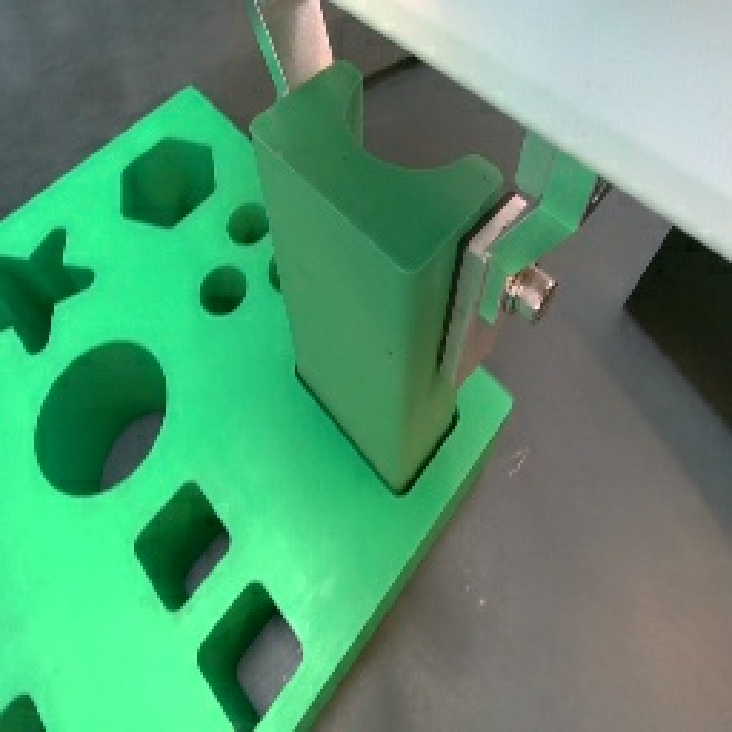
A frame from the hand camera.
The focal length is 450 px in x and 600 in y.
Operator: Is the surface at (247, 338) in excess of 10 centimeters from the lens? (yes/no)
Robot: Yes
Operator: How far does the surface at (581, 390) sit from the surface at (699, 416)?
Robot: The distance is about 5.9 centimeters.
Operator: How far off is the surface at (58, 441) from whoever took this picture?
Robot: Roughly 19.1 centimeters.
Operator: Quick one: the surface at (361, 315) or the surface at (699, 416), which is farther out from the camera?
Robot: It's the surface at (699, 416).
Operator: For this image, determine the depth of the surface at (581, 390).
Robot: 23.7 centimeters.
